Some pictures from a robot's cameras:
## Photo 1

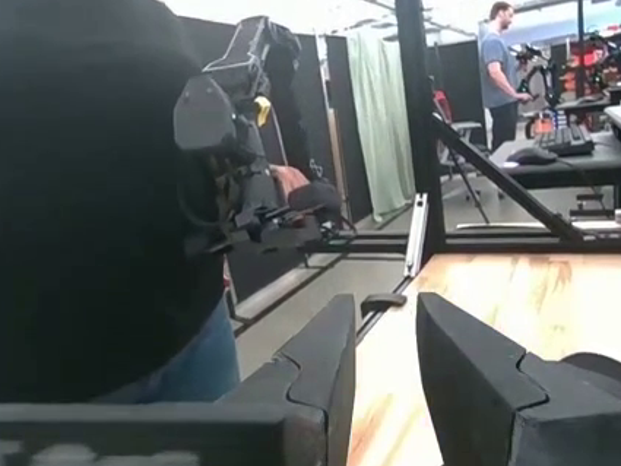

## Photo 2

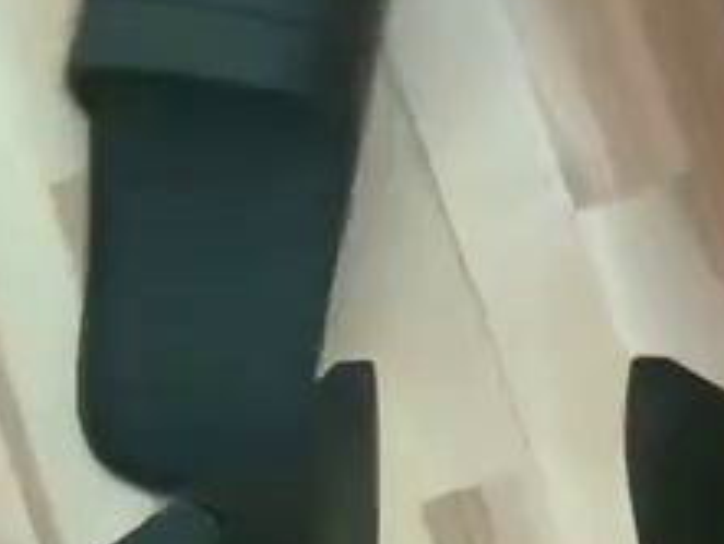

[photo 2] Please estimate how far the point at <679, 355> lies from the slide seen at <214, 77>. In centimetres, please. Around 19.1cm, point to point.
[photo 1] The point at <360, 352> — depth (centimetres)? Looks like 54.0cm.
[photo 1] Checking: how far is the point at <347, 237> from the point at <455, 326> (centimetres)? roughly 87.9cm
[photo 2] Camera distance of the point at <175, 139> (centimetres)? Approximately 34.3cm.
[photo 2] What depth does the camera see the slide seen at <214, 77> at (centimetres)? Roughly 32.2cm from the viewpoint.
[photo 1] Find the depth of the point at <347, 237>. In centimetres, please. The depth is 96.1cm.
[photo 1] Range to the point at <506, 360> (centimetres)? Roughly 7.0cm from the viewpoint.
